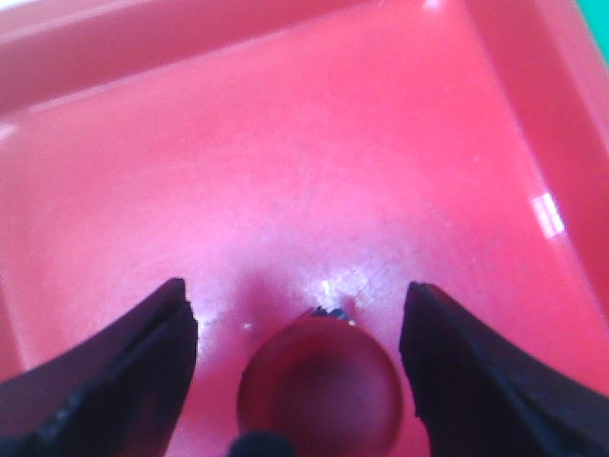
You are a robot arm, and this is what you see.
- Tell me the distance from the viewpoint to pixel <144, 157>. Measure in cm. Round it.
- It's roughly 19 centimetres from the lens.
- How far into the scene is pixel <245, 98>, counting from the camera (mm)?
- Approximately 201 millimetres.
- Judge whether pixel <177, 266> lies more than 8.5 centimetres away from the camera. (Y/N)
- Y
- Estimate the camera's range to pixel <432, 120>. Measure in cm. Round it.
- It's roughly 20 centimetres from the lens.
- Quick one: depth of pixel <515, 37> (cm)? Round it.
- 19 centimetres, roughly.
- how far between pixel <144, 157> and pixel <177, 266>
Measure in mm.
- Close to 47 millimetres.
